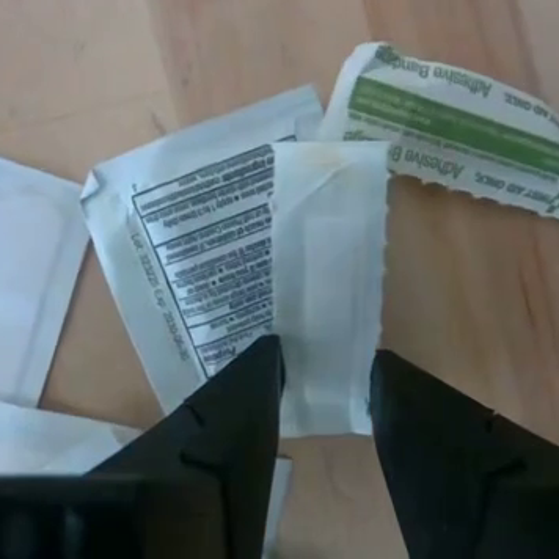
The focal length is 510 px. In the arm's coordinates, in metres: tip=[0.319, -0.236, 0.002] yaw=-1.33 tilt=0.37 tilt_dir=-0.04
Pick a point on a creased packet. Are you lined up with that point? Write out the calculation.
Creased packet: at (481, 140)
Where the gripper would land: (318, 369)
Error right in the image ≈ 0.028 m
Error up in the image ≈ 0.045 m
Image right, in the arm's axes = (cos(yaw), sin(yaw)) = (cos(-1.33), sin(-1.33)) = (0.238, -0.971)
Image up, in the arm's axes = (-sin(yaw), cos(yaw)) = (0.971, 0.238)
Move = error right × image right + error up × image up = 0.028 × (0.238, -0.971) + 0.045 × (0.971, 0.238) = (0.050, -0.016) m
Goal = tip + move = (0.319, -0.236) + (0.050, -0.016) = (0.369, -0.252) m
Length of the move = √(0.050² + (-0.016)²) = 0.052 m
Lined up (within 0.02 m)? 0.052 ≥ 0.02, so no
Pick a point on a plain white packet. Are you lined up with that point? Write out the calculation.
Plain white packet: at (327, 231)
Where the gripper would land: (318, 369)
Error right in the image ≈ -0.002 m
Error up in the image ≈ 0.027 m
Image right, in the arm's axes = (cos(yaw), sin(yaw)) = (cos(-1.33), sin(-1.33)) = (0.238, -0.971)
Image up, in the arm's axes = (-sin(yaw), cos(yaw)) = (0.971, 0.238)
Move = error right × image right + error up × image up = -0.002 × (0.238, -0.971) + 0.027 × (0.971, 0.238) = (0.026, 0.008) m
Goal = tip + move = (0.319, -0.236) + (0.026, 0.008) = (0.345, -0.228) m
Length of the move = √(0.026² + 0.008²) = 0.027 m
Lined up (within 0.02 m)? 0.027 ≥ 0.02, so no
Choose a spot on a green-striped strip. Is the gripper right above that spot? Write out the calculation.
Green-striped strip: at (380, 101)
Where the gripper would land: (318, 369)
Error right in the image ≈ 0.009 m
Error up in the image ≈ 0.051 m
Image right, in the arm's axes = (cos(yaw), sin(yaw)) = (cos(-1.33), sin(-1.33)) = (0.238, -0.971)
Image up, in the arm's axes = (-sin(yaw), cos(yaw)) = (0.971, 0.238)
Move = error right × image right + error up × image up = 0.009 × (0.238, -0.971) + 0.051 × (0.971, 0.238) = (0.052, 0.003) m
Goal = tip + move = (0.319, -0.236) + (0.052, 0.003) = (0.371, -0.233) m
Length of the move = √(0.052² + 0.003²) = 0.052 m
Lined up (within 0.02 m)? 0.052 ≥ 0.02, so no
